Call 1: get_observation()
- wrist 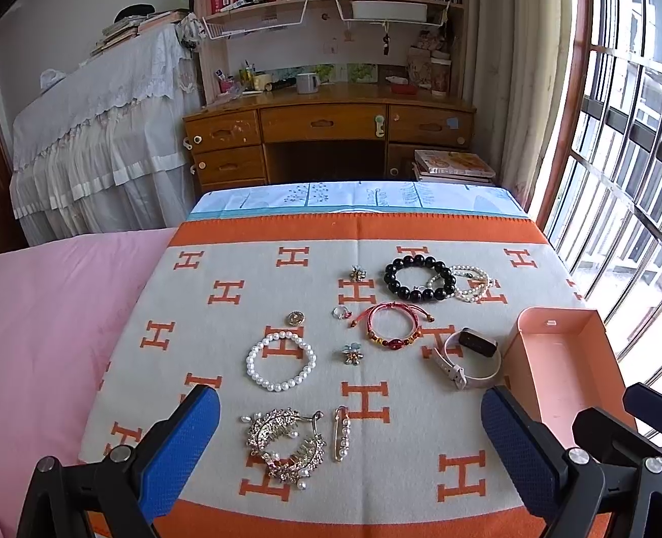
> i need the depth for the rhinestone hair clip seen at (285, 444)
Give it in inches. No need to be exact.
Around 10 inches
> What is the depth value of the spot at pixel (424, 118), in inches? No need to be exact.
Around 42 inches
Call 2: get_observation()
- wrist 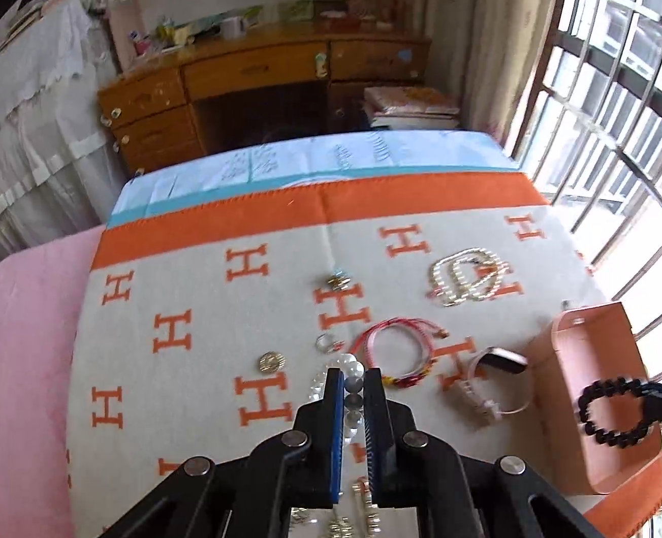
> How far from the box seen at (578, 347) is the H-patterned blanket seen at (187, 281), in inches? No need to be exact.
Around 17 inches
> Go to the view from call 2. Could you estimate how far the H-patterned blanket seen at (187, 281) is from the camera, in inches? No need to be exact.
Around 13 inches
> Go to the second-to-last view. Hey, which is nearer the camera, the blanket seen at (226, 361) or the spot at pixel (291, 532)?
The spot at pixel (291, 532)
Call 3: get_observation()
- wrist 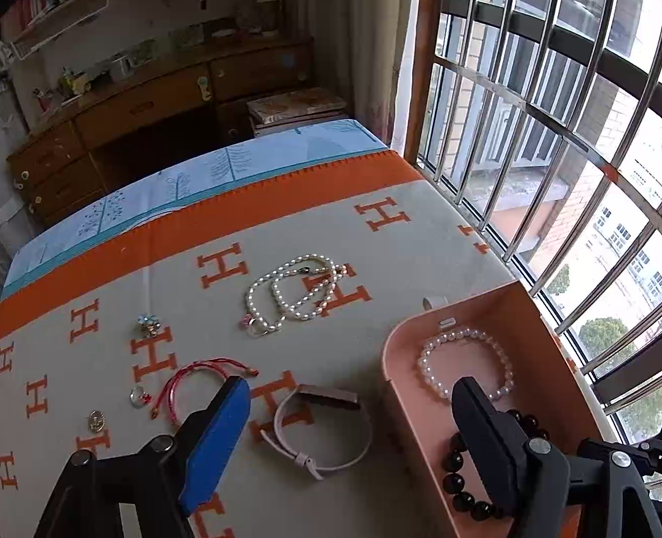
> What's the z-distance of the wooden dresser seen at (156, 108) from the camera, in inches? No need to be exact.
Around 32 inches
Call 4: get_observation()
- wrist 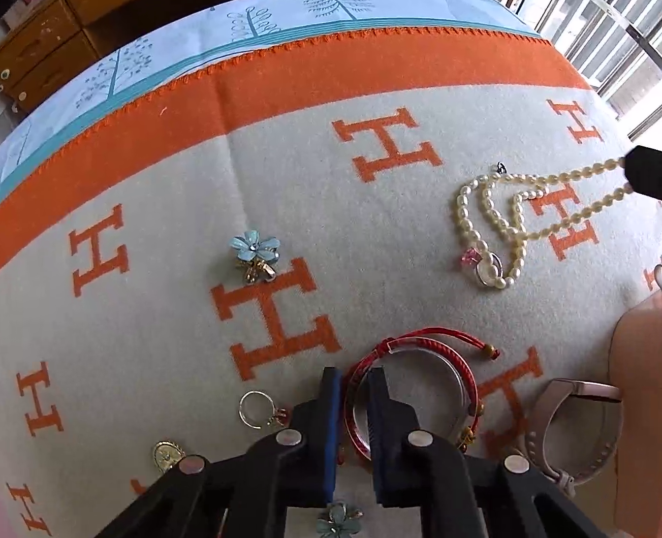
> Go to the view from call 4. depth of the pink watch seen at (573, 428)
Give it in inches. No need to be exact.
Around 5 inches
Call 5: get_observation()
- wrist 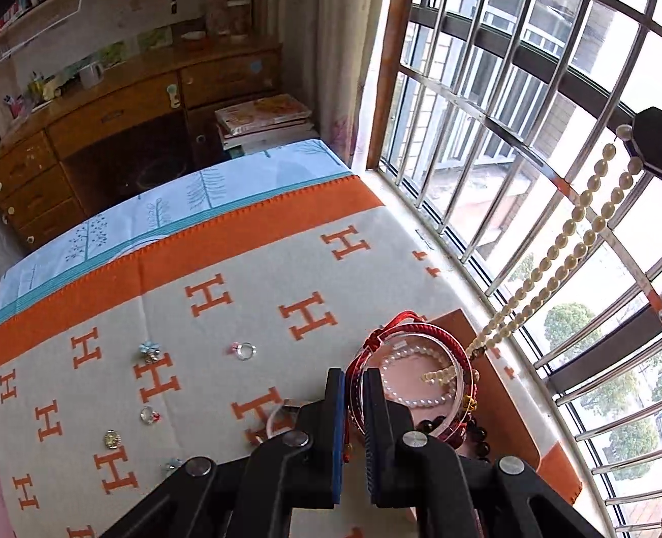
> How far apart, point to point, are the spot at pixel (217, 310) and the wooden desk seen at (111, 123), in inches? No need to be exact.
Around 37 inches
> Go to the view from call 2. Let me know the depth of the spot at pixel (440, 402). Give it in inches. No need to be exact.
Around 9 inches
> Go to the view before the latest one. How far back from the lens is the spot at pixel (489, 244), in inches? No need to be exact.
Around 6 inches
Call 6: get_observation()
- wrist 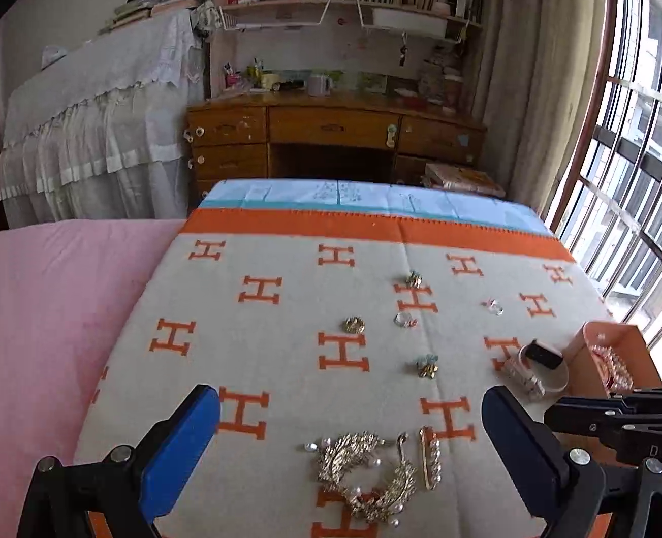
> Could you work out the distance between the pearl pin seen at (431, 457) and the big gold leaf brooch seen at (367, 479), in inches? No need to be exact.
Around 2 inches
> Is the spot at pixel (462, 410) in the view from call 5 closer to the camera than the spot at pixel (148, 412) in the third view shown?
Yes
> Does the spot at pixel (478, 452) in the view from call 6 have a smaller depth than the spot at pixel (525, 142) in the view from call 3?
Yes
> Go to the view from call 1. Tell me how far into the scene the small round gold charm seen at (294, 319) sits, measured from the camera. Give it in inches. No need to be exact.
Around 14 inches
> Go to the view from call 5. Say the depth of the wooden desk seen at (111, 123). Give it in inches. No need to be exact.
Around 30 inches
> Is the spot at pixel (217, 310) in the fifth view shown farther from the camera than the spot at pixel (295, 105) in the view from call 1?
No
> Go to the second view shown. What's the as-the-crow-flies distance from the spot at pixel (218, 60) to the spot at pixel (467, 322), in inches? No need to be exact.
Around 42 inches
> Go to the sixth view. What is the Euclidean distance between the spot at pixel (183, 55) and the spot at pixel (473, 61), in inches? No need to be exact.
Around 50 inches
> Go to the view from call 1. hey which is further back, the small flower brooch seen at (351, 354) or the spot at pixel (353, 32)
The spot at pixel (353, 32)
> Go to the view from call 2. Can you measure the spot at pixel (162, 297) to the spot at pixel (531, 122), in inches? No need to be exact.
Around 42 inches
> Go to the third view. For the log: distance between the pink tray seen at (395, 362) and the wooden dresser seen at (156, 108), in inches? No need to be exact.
Around 42 inches
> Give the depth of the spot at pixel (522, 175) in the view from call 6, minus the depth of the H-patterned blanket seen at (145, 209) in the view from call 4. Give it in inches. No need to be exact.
26 inches
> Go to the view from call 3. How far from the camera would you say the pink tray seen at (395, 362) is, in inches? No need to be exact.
Around 9 inches
